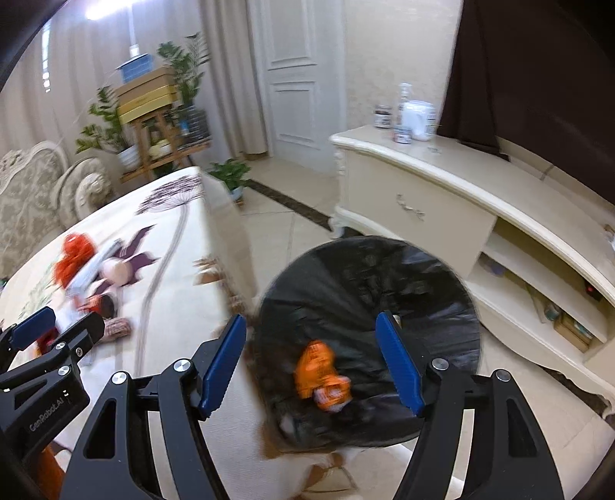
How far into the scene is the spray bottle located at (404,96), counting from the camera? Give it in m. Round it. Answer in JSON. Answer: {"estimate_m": 0.78}
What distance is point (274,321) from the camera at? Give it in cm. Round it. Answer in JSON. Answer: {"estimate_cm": 27}
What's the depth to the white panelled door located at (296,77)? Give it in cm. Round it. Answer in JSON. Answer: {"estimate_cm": 132}
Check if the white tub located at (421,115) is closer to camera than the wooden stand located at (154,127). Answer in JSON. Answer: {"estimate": true}
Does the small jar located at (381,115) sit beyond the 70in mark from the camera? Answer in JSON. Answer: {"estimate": false}
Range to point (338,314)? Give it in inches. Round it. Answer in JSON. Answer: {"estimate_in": 12}
